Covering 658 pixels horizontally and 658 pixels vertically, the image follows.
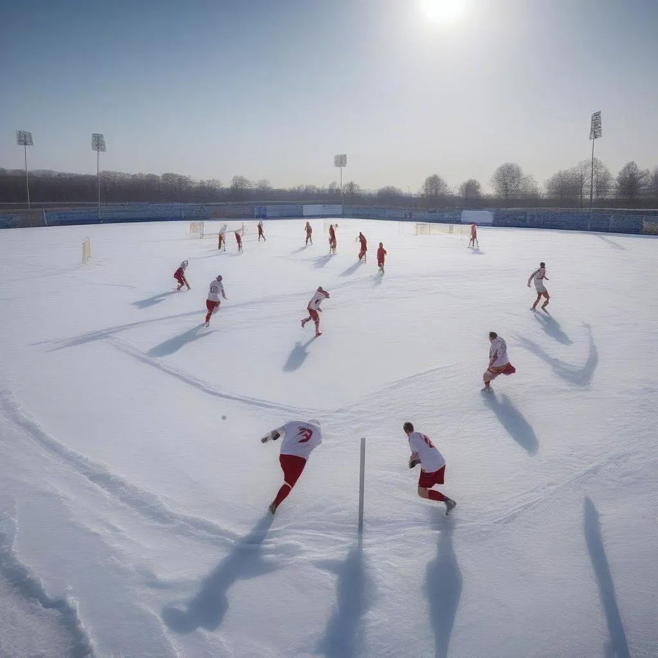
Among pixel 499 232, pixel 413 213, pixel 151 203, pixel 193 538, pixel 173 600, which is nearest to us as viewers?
pixel 173 600

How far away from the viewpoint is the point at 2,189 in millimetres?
74750

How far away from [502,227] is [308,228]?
25.4 metres

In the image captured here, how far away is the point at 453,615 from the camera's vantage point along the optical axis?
3920 mm

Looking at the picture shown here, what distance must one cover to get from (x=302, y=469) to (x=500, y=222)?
157 ft

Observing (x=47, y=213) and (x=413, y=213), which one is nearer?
(x=47, y=213)

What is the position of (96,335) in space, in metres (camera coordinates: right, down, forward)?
(-5.60, 0.16, 11.62)

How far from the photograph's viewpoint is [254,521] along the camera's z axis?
16.8ft

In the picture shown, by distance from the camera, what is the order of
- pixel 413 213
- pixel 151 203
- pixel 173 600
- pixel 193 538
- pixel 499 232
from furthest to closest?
pixel 151 203, pixel 413 213, pixel 499 232, pixel 193 538, pixel 173 600

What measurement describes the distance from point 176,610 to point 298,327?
8.92 meters

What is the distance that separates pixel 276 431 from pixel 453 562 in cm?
215

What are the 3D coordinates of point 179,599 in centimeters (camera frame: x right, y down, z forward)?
(-125, 227, 405)

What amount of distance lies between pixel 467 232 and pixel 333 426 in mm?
36588

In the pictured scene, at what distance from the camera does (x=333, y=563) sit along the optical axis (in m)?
4.50

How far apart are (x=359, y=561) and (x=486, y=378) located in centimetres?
474

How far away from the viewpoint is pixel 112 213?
50094 millimetres

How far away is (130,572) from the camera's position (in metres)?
4.34

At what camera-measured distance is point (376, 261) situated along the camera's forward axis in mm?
23562

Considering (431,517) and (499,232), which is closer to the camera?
(431,517)

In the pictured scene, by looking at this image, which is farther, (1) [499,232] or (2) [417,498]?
(1) [499,232]

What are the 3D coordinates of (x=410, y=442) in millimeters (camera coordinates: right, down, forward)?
(887, 1228, 5230)

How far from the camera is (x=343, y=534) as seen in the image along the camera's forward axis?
4883mm

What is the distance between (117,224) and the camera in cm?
4844
